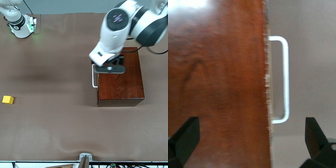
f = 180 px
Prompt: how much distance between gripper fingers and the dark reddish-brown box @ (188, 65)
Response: 0.150 m.

